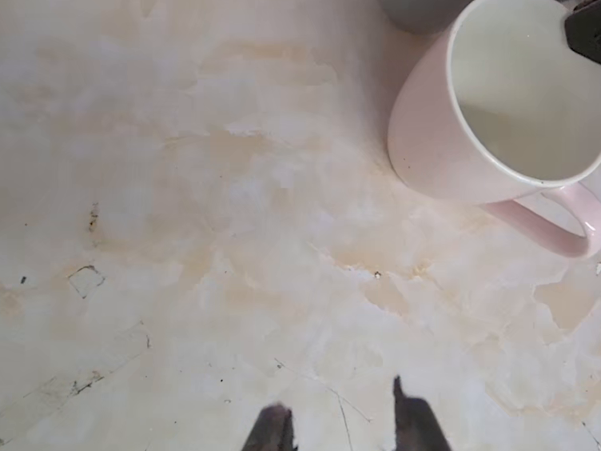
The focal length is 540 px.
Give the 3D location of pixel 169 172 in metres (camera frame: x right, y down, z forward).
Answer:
(-0.065, -0.027, 0.276)

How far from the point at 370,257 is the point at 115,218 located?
0.429 feet

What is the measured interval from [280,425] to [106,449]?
18.8cm

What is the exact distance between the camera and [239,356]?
0.898 ft

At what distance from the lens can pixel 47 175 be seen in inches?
10.43

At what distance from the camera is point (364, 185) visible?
29.7cm

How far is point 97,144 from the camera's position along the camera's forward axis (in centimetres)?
27.1

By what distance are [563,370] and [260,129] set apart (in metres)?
0.211

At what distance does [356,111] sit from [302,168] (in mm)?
46

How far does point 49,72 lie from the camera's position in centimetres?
27.0

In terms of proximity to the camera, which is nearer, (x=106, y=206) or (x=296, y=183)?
(x=106, y=206)

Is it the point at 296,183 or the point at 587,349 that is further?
the point at 587,349

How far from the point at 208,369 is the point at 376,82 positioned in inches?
6.68

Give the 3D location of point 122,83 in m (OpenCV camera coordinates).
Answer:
(-0.091, -0.070, 0.277)

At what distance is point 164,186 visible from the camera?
0.275m

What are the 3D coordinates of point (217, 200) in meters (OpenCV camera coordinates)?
(-0.041, -0.014, 0.280)

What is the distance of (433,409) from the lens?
11.40 inches

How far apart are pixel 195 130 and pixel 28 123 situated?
78 mm

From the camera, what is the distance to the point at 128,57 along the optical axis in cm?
27.8

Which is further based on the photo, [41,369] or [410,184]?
[410,184]

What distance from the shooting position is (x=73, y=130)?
0.269m

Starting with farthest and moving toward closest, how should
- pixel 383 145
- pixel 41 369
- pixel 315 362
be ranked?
pixel 383 145, pixel 315 362, pixel 41 369

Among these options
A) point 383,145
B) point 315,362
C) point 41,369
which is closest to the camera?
point 41,369
